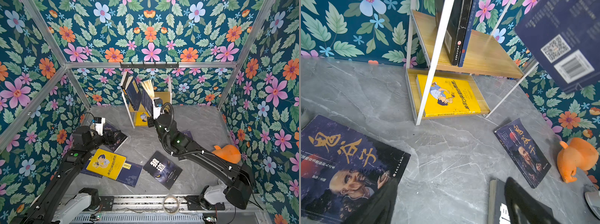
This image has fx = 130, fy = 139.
Is the dark book at pixel (338, 164) right of the gripper or left of it?
[A] right
[B] left
Answer: B
Looking down the gripper's axis, how far ahead of the tips is the dark book at pixel (338, 164)?
[A] 12.0 centimeters
[B] 19.5 centimeters
[C] 7.4 centimeters
[D] 31.6 centimeters
Answer: A
